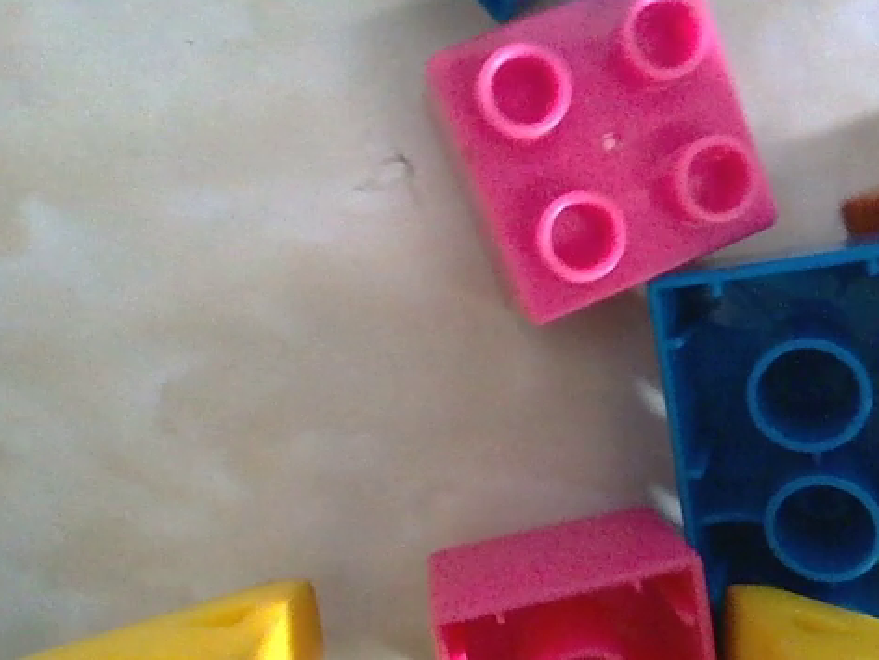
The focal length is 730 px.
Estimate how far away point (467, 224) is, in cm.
9.9
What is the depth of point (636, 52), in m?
0.08
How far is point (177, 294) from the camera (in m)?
0.10
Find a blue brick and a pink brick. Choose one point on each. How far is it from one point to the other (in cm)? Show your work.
Blue brick: pixel (814, 370), depth: about 8.9 cm
Pink brick: pixel (591, 116), depth: about 7.9 cm
Gap in the image plane: about 4.0 cm
Depth gap = 8.9 - 7.9 = 1.0 cm
Total distance = sqrt(gap in the image plane^2 + depth gap^2) = sqrt(4.0^2 + 1.0^2) = 4.1 cm
